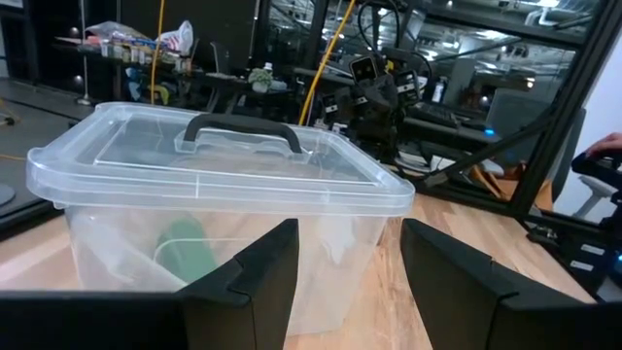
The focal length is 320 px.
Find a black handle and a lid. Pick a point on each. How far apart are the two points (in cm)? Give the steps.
Black handle: at (236, 122), depth ≈ 31.1 cm
Lid: at (296, 184), depth ≈ 21.5 cm
Difference in the image plane ≈ 8.7 cm
Depth difference = 31.1 − 21.5 = 9.6 cm
Straight-line distance = √(difference in the image plane² + depth difference²) = √(8.7² + 9.6²) = 13.0 cm
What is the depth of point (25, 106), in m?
3.29
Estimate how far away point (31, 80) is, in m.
3.78
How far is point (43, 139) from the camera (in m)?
2.62
